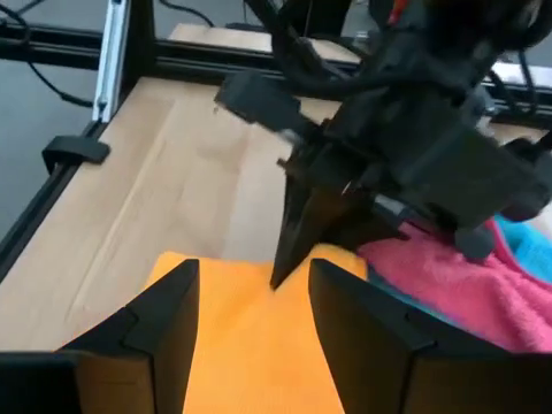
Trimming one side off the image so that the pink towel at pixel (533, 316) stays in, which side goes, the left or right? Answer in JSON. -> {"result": "left"}
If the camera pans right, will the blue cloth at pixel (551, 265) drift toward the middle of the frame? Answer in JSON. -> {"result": "yes"}
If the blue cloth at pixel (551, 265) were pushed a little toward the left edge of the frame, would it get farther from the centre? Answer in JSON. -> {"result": "no"}
